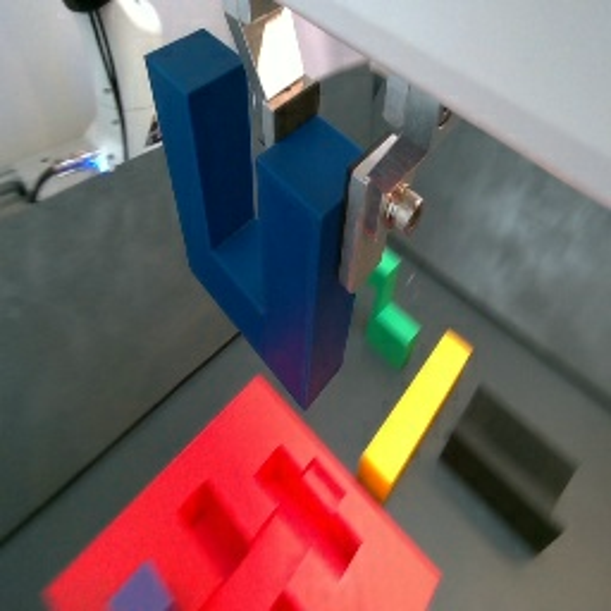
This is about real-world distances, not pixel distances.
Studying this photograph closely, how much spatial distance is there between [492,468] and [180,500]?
0.317 meters

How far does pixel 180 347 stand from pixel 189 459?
5.27 inches

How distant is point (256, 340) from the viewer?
0.653ft

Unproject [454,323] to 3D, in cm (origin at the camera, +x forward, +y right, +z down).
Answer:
(57.5, 24.1, 1.8)

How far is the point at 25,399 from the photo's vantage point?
14.28 inches

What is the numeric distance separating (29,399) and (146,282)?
0.477 ft

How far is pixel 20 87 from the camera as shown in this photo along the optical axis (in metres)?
0.699

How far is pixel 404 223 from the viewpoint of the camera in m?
0.113

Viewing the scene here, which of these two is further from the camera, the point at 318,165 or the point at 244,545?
the point at 244,545

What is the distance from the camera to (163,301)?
0.451 meters

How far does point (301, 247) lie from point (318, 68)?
0.870m

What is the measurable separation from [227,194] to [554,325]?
0.551 m

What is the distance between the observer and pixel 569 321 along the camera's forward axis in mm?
539

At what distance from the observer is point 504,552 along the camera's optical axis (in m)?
0.392

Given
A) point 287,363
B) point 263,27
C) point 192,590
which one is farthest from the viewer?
point 192,590

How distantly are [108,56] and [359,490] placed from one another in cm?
49.1

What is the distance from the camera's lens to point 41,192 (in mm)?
620

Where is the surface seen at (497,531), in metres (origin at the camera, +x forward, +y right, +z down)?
(0.404, 0.217, 0.182)

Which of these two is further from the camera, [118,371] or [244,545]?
[118,371]

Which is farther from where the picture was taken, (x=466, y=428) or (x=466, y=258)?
(x=466, y=258)

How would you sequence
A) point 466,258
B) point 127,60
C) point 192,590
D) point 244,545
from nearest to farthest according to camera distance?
point 192,590 → point 244,545 → point 127,60 → point 466,258

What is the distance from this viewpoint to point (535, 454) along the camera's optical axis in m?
0.432

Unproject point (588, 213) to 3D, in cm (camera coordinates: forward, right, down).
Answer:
(54.2, 42.5, -10.4)
